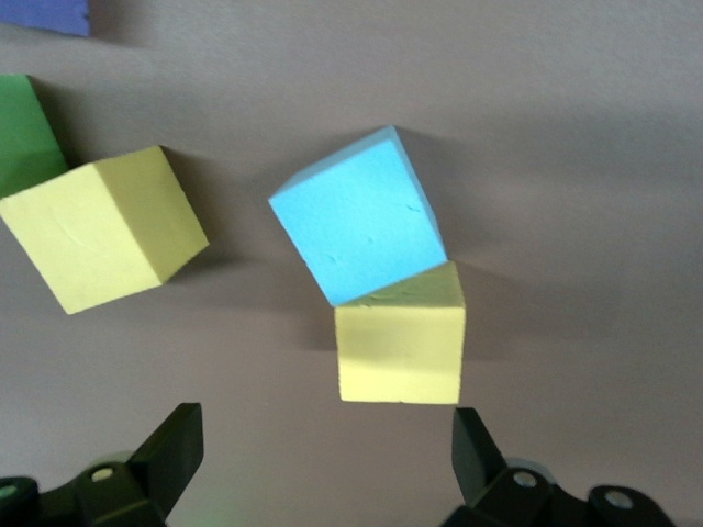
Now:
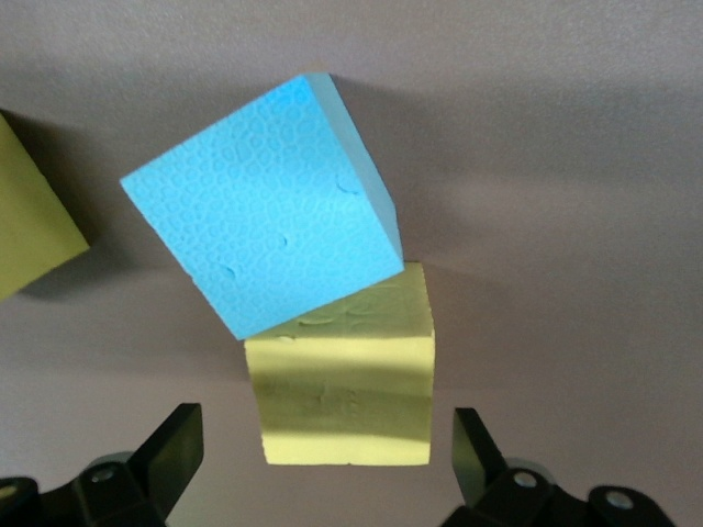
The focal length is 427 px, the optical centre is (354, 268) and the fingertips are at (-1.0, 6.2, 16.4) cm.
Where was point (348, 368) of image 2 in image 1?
[404, 328]
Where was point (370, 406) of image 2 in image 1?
[418, 358]
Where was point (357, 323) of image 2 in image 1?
[411, 298]
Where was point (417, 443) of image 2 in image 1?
[450, 386]
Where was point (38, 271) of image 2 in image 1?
[185, 259]
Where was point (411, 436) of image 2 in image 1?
[446, 381]
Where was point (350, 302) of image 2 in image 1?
[405, 285]
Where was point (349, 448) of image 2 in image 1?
[401, 389]
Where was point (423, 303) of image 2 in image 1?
[456, 287]
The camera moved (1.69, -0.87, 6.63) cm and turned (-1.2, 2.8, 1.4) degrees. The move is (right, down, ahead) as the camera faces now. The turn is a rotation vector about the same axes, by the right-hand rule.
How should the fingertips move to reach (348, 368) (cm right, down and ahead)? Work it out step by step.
Match in image 1: (404, 328)
Lens distortion: small
With the camera's turn undone = (404, 328) rotated by (1.2, -2.8, -1.4) degrees = (384, 318)
Parallax in y = 318 − 368 = -50 px
Pixels from centre = 318 − 268 = 50 px
Depth = (focal length × move down − pixels from centre × move ahead) ÷ parallax = (427 × (-0.87) − 50 × 6.63) ÷ (-50) = (-371.49 − 331.5) ÷ (-50) = -702.99 ÷ (-50) = 14.1 cm
Right of the camera = (x − centre x) × depth ÷ focal length = (348 − 354) × 14.1 ÷ 427 = -0.2 cm
Down from the camera = (y − centre y) × depth ÷ focal length = (368 − 268) × 14.1 ÷ 427 = 3.3 cm
Offset = (right, down, depth) − fingertips = (-0.2, 3.3, 14.1) − (-1.0, 6.2, 16.4) = (0.8, -2.9, -2.3) cm
Is that point where the fingertips would close? no
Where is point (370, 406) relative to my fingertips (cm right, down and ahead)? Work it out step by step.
Match in image 1: (418, 358)
Lens distortion: small
With the camera's turn undone = (418, 358) rotated by (1.2, -2.8, -1.4) degrees = (399, 347)
Parallax in y = 347 − 406 = -59 px
Pixels from centre = 347 − 268 = 79 px
Depth = (focal length × move down − pixels from centre × move ahead) ÷ parallax = (427 × (-0.87) − 79 × 6.63) ÷ (-59) = (-371.49 − 523.77) ÷ (-59) = -895.26 ÷ (-59) = 15.2 cm
Right of the camera = (x − centre x) × depth ÷ focal length = (370 − 354) × 15.2 ÷ 427 = 0.6 cm
Down from the camera = (y − centre y) × depth ÷ focal length = (406 − 268) × 15.2 ÷ 427 = 4.9 cm
Offset = (right, down, depth) − fingertips = (0.6, 4.9, 15.2) − (-1.0, 6.2, 16.4) = (1.6, -1.3, -1.2) cm
Is that point where the fingertips would close? maybe
